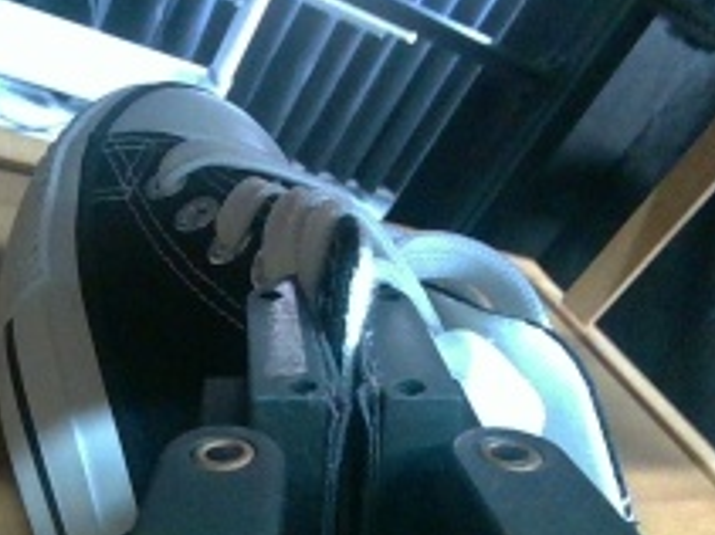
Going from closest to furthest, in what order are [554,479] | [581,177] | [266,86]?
[554,479], [581,177], [266,86]

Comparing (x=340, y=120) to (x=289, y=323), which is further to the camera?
(x=340, y=120)

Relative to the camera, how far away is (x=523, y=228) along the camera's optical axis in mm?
1617

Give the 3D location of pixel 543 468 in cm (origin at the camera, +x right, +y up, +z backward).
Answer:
(1.8, -2.0, -7.3)

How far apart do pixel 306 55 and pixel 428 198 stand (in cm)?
54.1

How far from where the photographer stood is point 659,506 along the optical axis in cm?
28.8

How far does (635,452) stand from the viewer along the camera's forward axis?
0.315 m

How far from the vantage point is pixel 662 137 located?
145.3 centimetres

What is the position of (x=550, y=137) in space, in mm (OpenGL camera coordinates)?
(366, 250, -1510)

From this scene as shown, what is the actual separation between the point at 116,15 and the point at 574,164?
3.859 ft

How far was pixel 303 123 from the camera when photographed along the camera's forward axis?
77.23 inches

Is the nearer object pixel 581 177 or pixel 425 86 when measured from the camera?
pixel 581 177

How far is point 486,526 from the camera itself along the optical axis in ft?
0.214

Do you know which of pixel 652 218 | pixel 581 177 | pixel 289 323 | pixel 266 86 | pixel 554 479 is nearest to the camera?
pixel 554 479

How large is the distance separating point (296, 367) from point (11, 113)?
79.82 inches

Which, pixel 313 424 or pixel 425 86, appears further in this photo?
pixel 425 86

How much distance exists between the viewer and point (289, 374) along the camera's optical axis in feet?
0.282

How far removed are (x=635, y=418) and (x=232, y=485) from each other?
0.311 meters

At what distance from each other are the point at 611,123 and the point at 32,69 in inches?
47.76

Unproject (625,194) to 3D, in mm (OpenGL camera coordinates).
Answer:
(499, 135, -1489)

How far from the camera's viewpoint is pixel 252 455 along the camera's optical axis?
0.073 m

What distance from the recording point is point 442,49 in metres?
1.773

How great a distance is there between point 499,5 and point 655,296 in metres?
0.749
